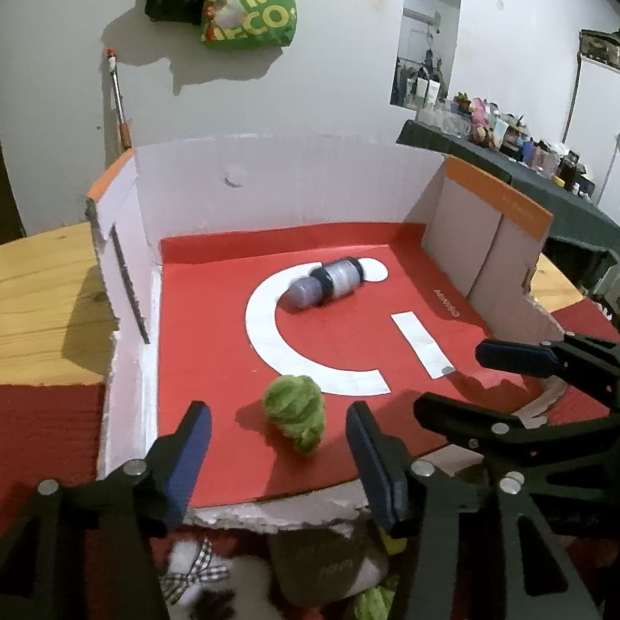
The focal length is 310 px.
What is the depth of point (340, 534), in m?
0.103
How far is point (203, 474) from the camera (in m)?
0.130
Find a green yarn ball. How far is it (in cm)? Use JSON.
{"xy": [295, 417], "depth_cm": 13.0}
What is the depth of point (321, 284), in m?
0.208
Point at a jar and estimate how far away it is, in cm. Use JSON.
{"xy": [324, 562], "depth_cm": 9.6}
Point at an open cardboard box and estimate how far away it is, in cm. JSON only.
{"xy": [278, 194], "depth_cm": 22.5}
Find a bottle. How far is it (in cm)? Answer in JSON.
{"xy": [329, 281], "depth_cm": 20.7}
